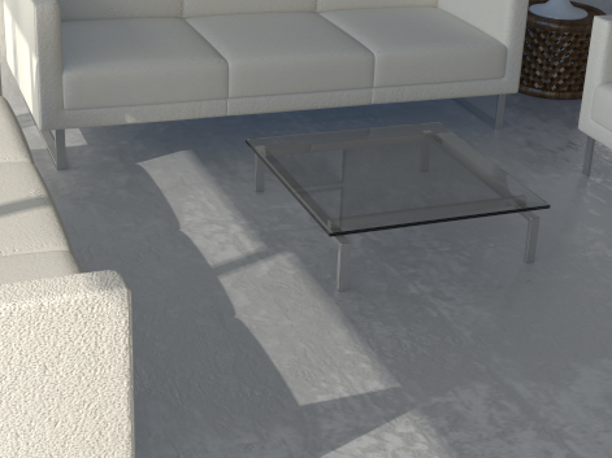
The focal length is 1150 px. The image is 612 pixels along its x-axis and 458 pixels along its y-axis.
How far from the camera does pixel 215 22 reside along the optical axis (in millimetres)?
4520

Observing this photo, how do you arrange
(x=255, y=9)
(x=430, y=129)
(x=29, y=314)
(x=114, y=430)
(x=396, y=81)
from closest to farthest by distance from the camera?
(x=29, y=314) → (x=114, y=430) → (x=430, y=129) → (x=396, y=81) → (x=255, y=9)

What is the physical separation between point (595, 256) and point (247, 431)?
144 centimetres

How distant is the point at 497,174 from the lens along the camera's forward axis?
146 inches

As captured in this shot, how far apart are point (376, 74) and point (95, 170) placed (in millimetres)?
1091

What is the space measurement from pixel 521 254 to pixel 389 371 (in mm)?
847

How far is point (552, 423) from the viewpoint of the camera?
276 centimetres

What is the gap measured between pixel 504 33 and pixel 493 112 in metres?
0.46

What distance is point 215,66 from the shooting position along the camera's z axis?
409cm

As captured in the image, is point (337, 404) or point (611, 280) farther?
point (611, 280)

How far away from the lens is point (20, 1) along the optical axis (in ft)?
13.4

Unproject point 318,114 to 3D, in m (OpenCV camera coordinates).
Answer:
(0.05, -0.47, 4.72)

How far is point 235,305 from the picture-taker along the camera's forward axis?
325 centimetres

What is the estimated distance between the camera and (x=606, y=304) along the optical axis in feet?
10.9

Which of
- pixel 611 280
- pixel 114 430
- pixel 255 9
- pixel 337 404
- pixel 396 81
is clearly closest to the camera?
pixel 114 430

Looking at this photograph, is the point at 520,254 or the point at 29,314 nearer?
the point at 29,314

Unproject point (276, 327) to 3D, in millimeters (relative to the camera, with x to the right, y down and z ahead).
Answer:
(-79, 266, 3142)

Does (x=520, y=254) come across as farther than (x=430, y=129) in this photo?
No

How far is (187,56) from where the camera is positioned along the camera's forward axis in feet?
13.4

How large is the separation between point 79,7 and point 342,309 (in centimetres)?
188

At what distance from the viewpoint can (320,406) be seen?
110 inches

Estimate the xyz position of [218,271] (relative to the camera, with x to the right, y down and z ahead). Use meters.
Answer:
(-0.25, 0.12, 3.43)

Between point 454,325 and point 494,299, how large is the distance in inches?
8.2
